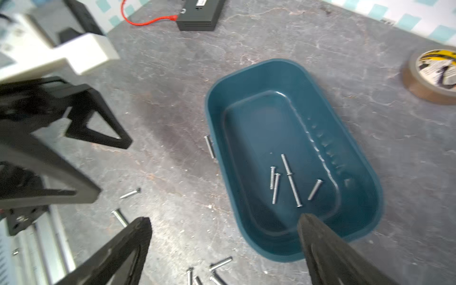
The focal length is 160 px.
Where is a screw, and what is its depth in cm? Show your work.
Pixel: (136, 190)
Edges: (121, 198), (140, 189)
Size in pixels = sqrt((140 - 121)^2 + (198 - 189)^2) = 21 px
True size ≈ 3.9 cm
Distance = focal length * true size / size in pixels = 160 * 3.9 / 21 = 29.7 cm
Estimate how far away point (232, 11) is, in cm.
43.0
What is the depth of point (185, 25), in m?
0.420
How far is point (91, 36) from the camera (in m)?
0.129
